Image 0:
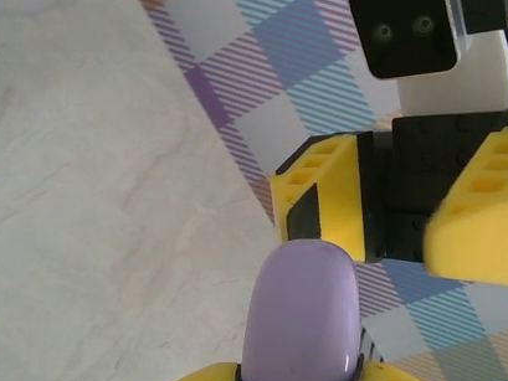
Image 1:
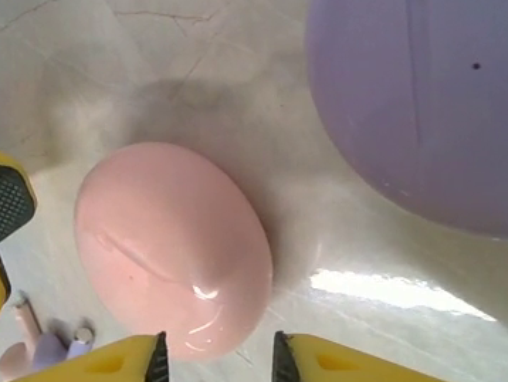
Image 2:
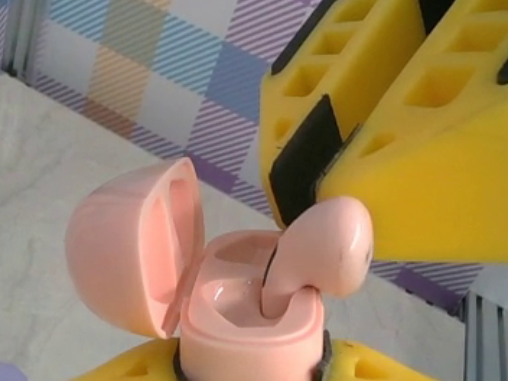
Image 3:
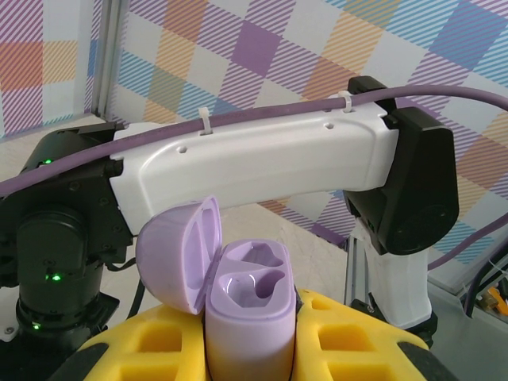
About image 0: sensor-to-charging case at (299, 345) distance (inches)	3.0
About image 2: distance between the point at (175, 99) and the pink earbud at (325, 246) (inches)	29.5
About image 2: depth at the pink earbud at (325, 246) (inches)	3.3
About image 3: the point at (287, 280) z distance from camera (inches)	2.9
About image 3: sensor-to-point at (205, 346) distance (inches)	2.7
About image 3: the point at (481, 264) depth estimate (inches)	27.6
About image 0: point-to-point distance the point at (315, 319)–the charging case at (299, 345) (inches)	0.2
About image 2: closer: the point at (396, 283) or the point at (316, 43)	point at (316, 43)
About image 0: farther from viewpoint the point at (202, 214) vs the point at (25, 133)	point at (202, 214)
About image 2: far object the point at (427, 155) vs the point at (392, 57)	point at (392, 57)
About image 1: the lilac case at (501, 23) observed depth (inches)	2.4
